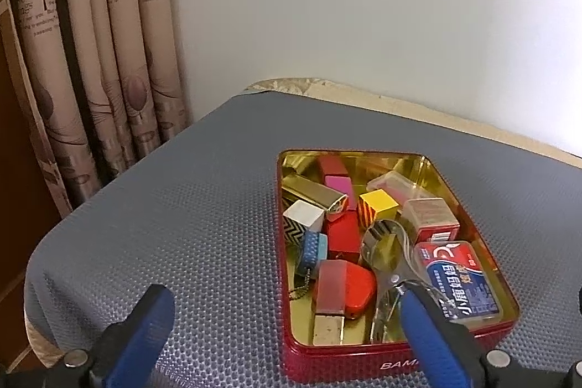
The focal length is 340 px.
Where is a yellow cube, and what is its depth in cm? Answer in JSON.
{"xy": [376, 206], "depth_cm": 33.2}
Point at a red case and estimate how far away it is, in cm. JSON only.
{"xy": [306, 363], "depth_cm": 19.7}
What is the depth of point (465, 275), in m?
0.251
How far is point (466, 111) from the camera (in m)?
0.600
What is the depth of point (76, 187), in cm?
66.8
